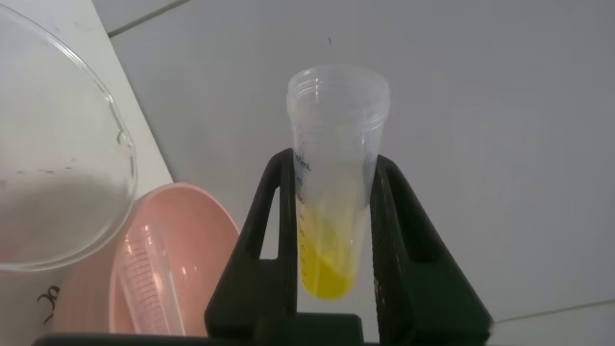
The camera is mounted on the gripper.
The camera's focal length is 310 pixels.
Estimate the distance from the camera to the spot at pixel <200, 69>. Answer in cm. That's 28.8 centimeters.
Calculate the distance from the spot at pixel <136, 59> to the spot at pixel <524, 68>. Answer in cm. ~34.5 centimeters
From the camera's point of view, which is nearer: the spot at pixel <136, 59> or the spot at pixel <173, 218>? The spot at pixel <173, 218> is closest.
